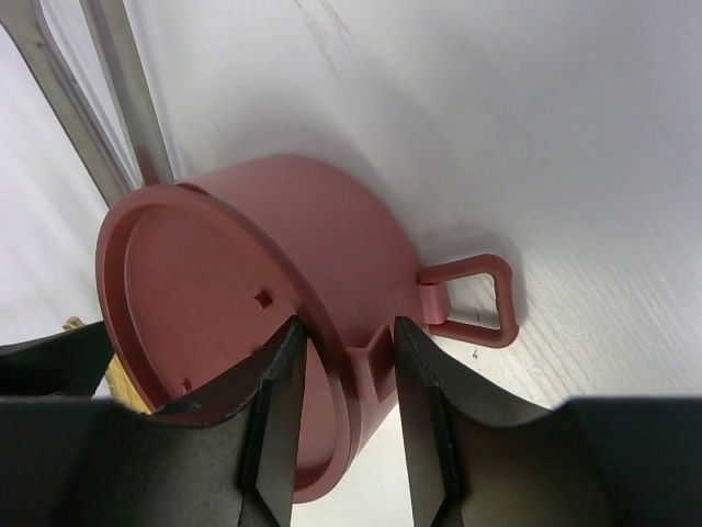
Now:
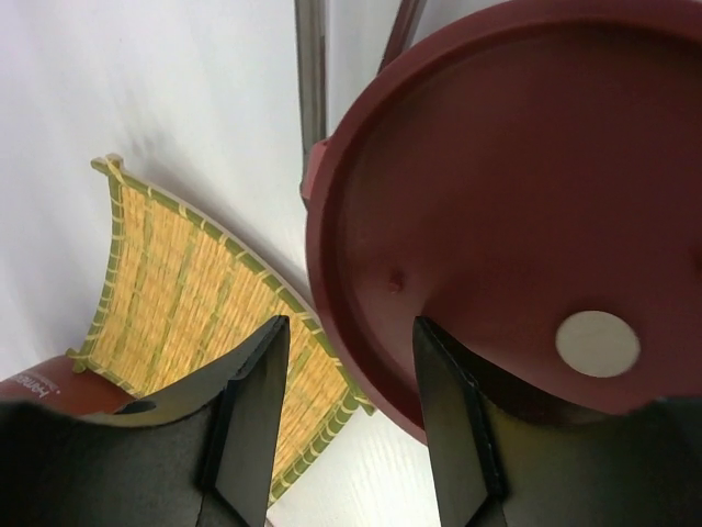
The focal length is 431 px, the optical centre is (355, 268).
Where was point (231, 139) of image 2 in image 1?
hidden
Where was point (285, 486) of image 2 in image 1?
out of view
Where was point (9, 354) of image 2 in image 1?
hidden
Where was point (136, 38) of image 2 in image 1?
[68, 237]
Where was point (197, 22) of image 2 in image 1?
[87, 217]
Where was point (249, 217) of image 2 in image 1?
hidden
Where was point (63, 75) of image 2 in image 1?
[49, 273]
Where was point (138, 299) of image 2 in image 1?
hidden
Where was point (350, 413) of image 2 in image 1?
hidden
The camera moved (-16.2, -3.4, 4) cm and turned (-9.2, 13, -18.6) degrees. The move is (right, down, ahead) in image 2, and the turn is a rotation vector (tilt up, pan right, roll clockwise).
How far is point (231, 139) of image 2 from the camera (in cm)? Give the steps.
Same point in image 1: hidden, so can't triangulate
Estimated depth ≈ 24.1 cm
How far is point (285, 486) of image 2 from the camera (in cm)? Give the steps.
Same point in image 1: out of view, so can't triangulate
Estimated depth ≈ 31.4 cm
